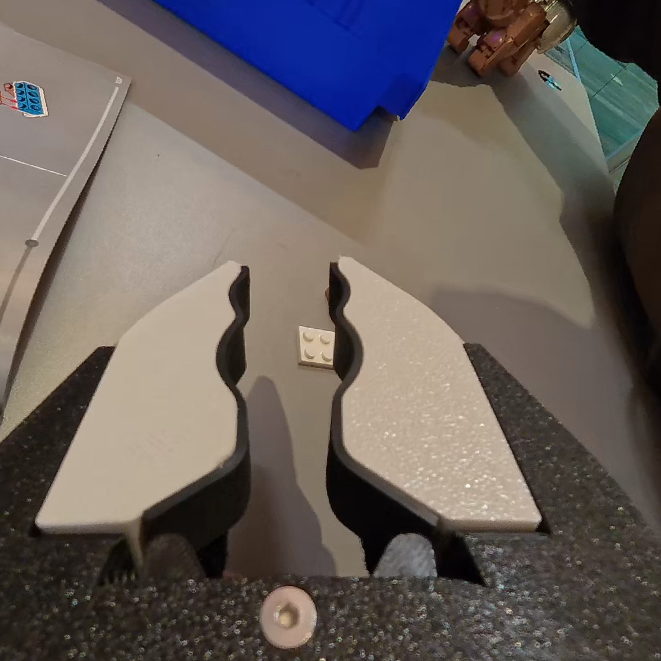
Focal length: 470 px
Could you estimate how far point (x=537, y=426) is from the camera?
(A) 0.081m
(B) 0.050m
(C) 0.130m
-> A
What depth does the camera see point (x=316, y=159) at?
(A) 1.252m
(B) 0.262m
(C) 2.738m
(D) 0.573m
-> B
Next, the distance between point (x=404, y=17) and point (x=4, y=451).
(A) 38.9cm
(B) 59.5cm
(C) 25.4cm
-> C
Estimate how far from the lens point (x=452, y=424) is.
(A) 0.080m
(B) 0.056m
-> A
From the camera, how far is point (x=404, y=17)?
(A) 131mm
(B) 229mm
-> B
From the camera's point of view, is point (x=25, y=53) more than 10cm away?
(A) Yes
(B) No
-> A
